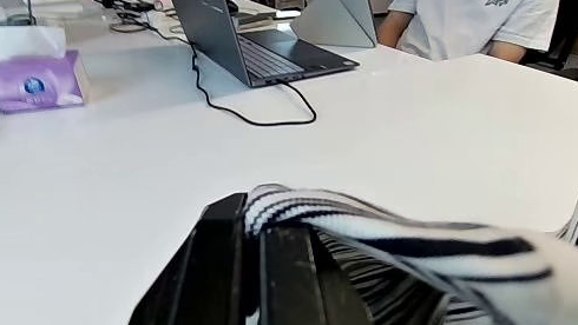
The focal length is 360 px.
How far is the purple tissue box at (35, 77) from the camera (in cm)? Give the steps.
Physical span ≈ 7.4 cm
Endpoints: (33, 58), (40, 108)
Apparent span = √((40 - 33)² + (108 - 58)²) = 50 px
Distance from the camera = focal length × physical span / apparent span = 360 × 7.4 / 50 = 53.3 cm
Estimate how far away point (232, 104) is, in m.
0.603
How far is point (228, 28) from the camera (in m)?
0.602
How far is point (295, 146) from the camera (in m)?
0.496
